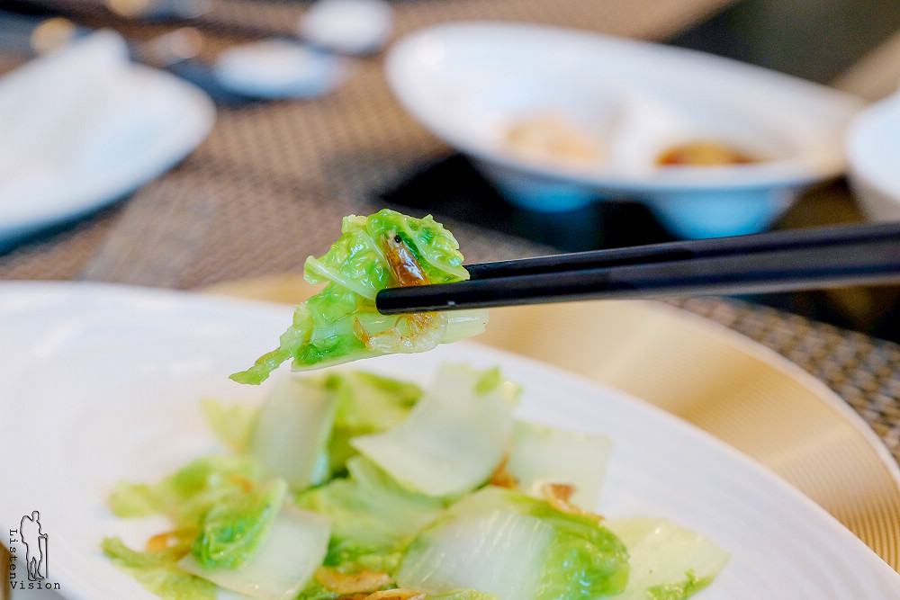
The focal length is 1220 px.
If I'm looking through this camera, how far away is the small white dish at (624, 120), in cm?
44.4 cm

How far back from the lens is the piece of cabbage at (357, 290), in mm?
239 mm

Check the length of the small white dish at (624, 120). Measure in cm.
17.0 cm

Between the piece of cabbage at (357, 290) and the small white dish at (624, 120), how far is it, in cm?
23.0 cm

